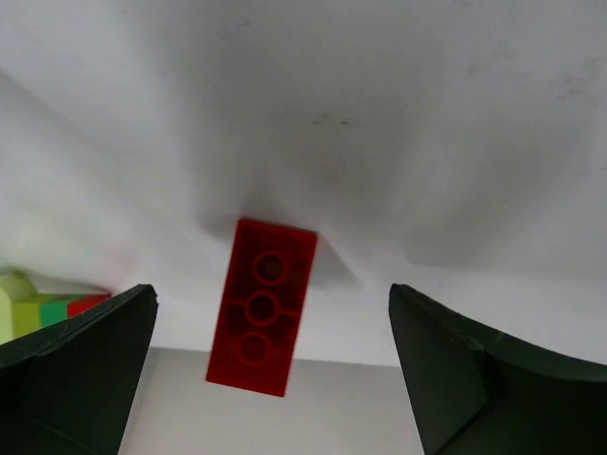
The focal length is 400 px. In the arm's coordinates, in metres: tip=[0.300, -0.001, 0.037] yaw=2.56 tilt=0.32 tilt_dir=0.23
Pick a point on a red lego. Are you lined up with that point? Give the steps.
Red lego: pixel (269, 268)
Going straight down, the gripper lands at: (269, 291)
Gap right in the image: about -0.002 m
Gap up in the image: about 0.001 m
Image right, in the arm's axes = (cos(yaw), sin(yaw)) = (cos(2.56), sin(2.56)) = (-0.836, 0.549)
Image up, in the arm's axes = (-sin(yaw), cos(yaw)) = (-0.549, -0.836)
Move = gap right * image right + gap up * image up = -0.002 * (-0.836, 0.549) + 0.001 * (-0.549, -0.836) = (0.001, -0.002) m
Target = tip + move = (0.300, -0.001) + (0.001, -0.002) = (0.301, -0.003) m
Length of the move = sqrt(0.001^2 + (-0.002)^2) = 0.002 m
Lined up (within 0.02 m)? 0.002 < 0.02, so yes
